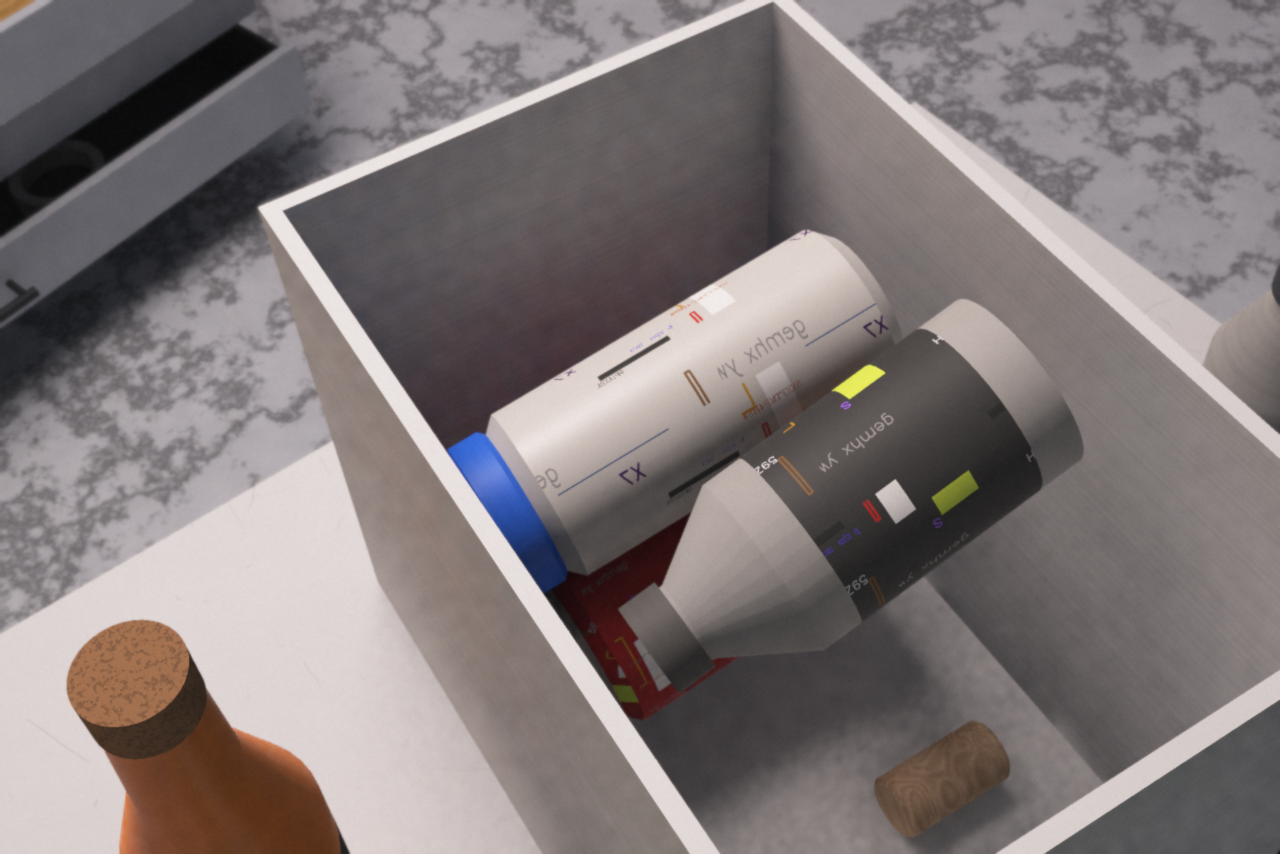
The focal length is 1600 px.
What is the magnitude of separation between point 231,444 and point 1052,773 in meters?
1.149

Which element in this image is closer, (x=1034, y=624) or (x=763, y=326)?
(x=763, y=326)

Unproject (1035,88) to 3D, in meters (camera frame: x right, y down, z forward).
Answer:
(0.466, -0.399, 1.881)

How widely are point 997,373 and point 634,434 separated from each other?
0.390 feet

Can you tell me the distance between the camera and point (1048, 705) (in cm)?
61.8

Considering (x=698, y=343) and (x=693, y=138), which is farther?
(x=693, y=138)

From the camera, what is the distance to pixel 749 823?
0.603 m

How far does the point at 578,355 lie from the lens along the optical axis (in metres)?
0.640

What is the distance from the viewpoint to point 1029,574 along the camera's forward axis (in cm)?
58.4

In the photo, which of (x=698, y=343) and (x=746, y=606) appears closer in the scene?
(x=746, y=606)

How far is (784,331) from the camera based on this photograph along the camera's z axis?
511 mm

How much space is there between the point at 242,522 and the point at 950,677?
1.023ft

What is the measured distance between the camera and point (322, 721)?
641 millimetres

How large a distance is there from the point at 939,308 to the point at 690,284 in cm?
12.6

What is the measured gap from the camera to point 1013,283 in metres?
0.507

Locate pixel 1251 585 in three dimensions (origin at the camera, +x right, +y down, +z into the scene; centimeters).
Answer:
(17.9, 4.6, 46.7)

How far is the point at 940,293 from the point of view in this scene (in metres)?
0.551
